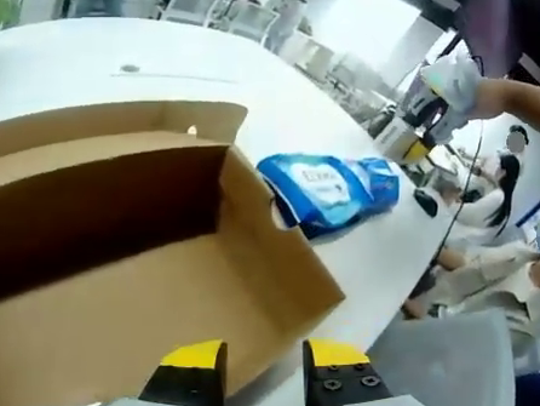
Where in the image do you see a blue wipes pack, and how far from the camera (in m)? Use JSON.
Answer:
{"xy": [323, 188], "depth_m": 0.341}

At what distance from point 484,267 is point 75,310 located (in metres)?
1.078

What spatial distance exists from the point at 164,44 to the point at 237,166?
62.5 centimetres

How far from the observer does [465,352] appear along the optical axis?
0.556 ft

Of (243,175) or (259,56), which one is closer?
(243,175)

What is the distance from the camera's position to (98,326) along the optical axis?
0.142 meters

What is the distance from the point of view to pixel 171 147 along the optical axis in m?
0.175

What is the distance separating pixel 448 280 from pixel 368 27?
4759 mm

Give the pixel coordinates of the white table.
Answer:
(51, 61)

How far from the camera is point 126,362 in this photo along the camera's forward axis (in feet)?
0.445

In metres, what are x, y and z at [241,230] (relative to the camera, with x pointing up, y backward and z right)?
(-0.024, -0.220, -0.025)

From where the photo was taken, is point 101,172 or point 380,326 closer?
point 101,172

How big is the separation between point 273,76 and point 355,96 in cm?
204.7

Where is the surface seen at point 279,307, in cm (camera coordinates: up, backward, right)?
(-8.9, -20.5, 0.8)

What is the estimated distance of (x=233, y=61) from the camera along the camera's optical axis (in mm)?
680

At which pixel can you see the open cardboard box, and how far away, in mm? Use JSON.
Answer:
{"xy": [111, 267], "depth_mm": 177}

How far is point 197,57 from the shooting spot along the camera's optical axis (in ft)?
1.921

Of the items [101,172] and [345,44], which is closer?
[101,172]

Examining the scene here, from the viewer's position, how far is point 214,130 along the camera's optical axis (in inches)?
9.22

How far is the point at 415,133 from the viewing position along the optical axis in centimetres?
33.2
